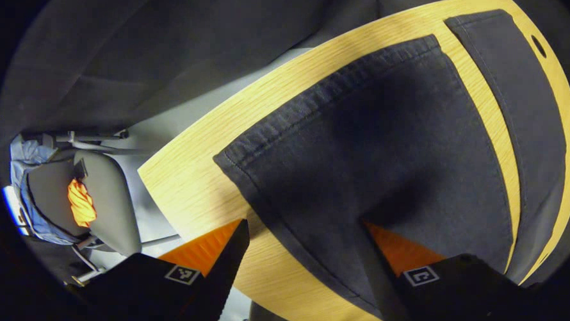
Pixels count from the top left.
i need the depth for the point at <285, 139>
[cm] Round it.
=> 15 cm.
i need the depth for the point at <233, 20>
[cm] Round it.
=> 43 cm.
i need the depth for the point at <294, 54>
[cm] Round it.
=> 79 cm.
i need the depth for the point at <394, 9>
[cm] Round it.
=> 44 cm.
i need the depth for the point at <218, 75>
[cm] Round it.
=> 71 cm.
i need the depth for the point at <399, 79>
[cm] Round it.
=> 13 cm.
